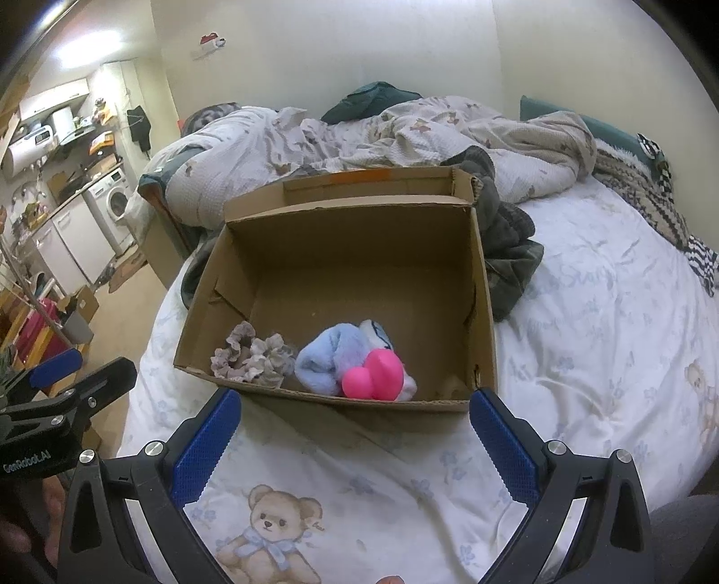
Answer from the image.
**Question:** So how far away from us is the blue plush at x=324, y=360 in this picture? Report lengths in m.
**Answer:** 0.234 m

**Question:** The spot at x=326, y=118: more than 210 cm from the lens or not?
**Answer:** no

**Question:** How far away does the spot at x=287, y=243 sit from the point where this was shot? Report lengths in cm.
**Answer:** 32.7 cm

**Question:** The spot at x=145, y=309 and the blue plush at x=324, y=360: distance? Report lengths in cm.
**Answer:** 160.3 cm

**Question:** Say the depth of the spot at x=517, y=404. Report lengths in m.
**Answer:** 0.239 m

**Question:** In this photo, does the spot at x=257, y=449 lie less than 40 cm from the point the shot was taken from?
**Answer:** yes

